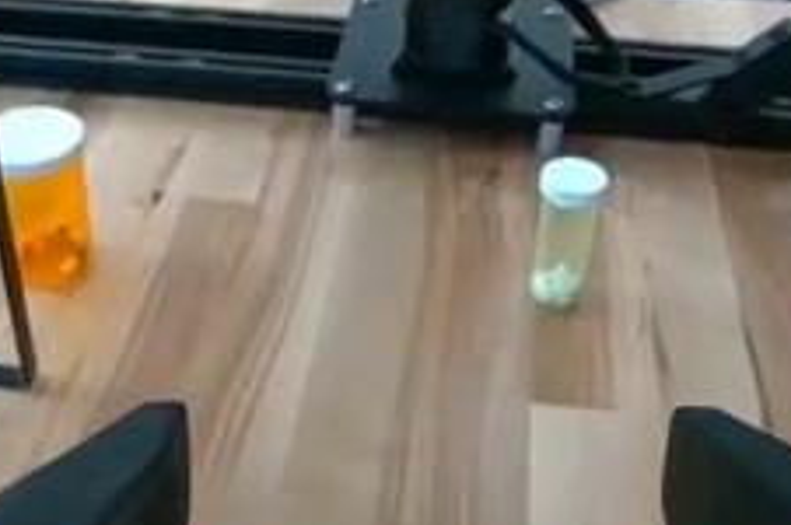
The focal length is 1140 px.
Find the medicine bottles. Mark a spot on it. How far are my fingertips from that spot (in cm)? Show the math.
Where the fingertips would meet: at (452, 463), depth ≈ 11.0 cm
Medicine bottles: at (43, 197), depth ≈ 45.9 cm
Ahead = object depth − fingertip depth = 45.9 − 11.0 = 34.9 cm
Right of the fingertips ≈ -13.3 cm
Down from the fingertips ≈ -4.6 cm
Distance = √(ahead² + right² + down²) = √(34.9² + (-13.3)² + (-4.6)²) = 37.6 cm
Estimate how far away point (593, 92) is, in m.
0.577
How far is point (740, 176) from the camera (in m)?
0.559
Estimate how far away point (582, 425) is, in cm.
42.5
